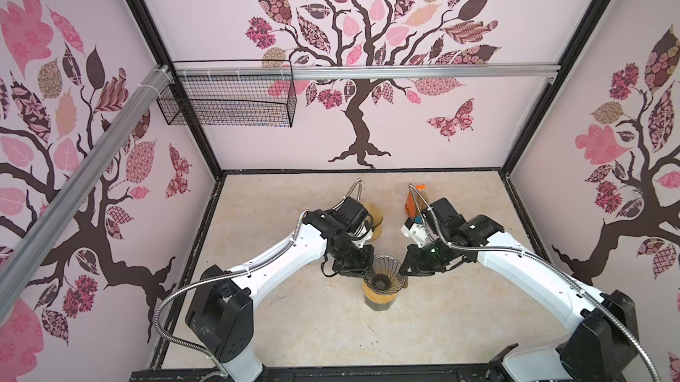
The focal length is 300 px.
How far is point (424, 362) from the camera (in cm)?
79.3
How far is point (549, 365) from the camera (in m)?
0.54
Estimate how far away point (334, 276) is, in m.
0.69
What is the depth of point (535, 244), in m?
1.07
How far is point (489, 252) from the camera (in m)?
0.54
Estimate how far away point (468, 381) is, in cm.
75.4
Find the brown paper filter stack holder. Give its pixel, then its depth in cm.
(414, 205), 101.3 cm
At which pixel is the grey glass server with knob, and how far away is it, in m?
(378, 306), 0.859 m
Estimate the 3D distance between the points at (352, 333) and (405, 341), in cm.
14.5
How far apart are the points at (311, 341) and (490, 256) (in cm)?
53.9
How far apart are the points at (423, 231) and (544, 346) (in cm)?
32.0
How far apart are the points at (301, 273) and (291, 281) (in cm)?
3.7
